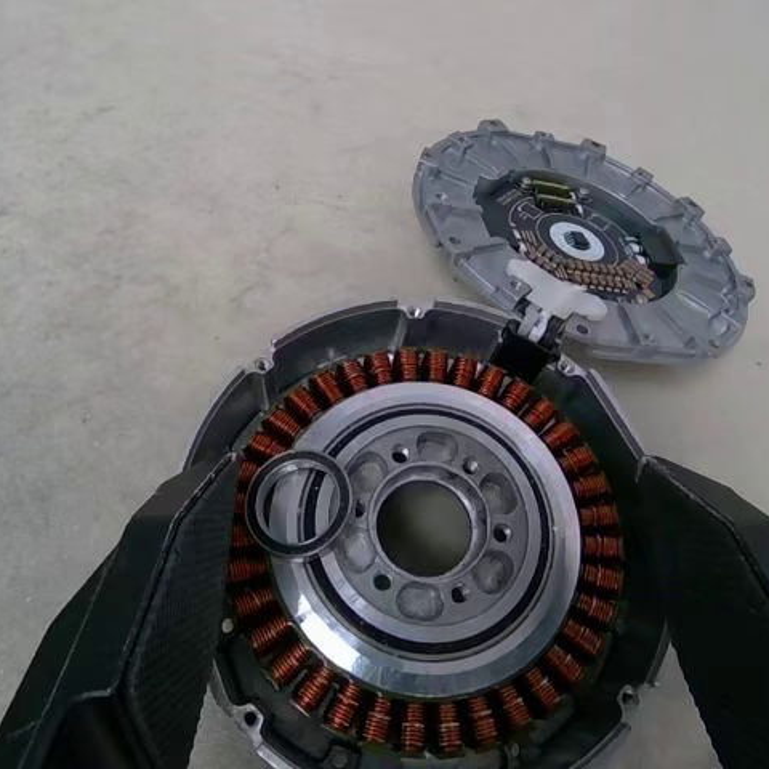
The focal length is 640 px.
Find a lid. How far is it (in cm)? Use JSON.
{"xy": [582, 258], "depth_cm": 14.0}
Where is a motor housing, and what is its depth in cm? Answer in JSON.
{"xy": [426, 527], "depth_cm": 10.6}
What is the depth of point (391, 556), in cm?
10.2
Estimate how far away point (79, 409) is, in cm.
12.4
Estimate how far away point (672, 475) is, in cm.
9.4
